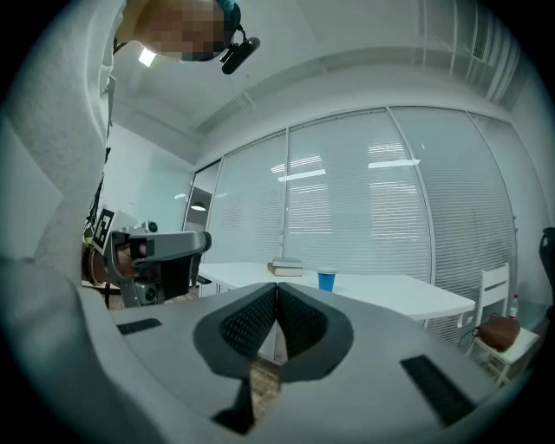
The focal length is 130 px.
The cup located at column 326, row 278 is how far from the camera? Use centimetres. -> 44.7
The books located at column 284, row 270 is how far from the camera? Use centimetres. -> 68.4
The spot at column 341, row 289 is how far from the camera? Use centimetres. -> 46.9
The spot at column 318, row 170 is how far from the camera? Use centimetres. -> 108.0
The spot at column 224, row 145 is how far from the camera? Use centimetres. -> 195.3
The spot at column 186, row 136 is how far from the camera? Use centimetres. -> 222.5
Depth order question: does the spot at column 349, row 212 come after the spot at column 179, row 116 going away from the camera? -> no
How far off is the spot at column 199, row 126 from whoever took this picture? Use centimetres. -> 229.9
